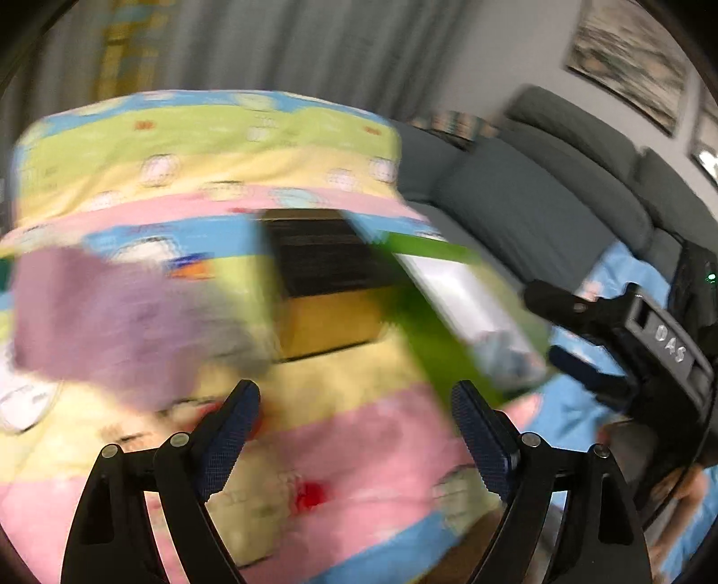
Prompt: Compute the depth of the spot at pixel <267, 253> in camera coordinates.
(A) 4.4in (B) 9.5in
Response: (B) 9.5in

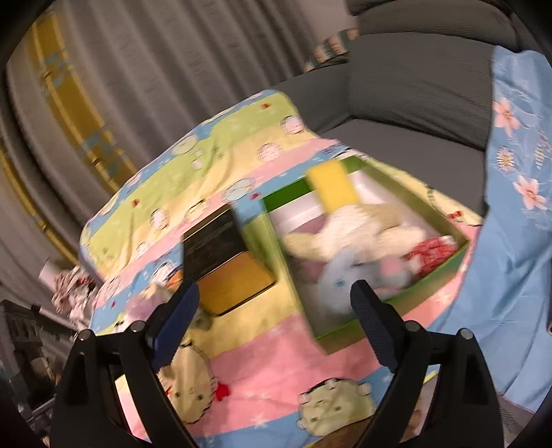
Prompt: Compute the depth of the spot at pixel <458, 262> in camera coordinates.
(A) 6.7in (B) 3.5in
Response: (A) 6.7in

